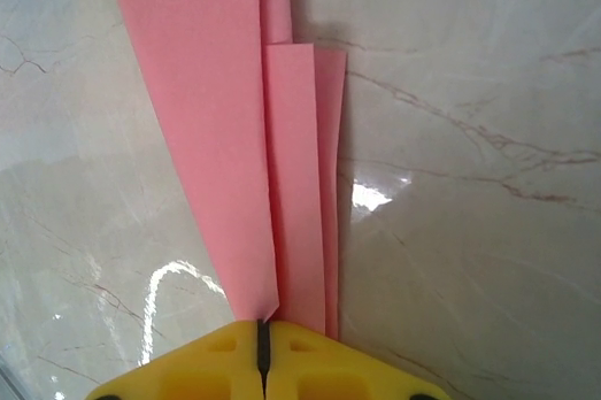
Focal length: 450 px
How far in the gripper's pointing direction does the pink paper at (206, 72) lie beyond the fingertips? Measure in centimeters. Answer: 1.9 centimeters.
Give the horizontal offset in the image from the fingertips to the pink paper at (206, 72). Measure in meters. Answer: Left 0.012 meters.
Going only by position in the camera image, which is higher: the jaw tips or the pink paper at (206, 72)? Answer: The pink paper at (206, 72).
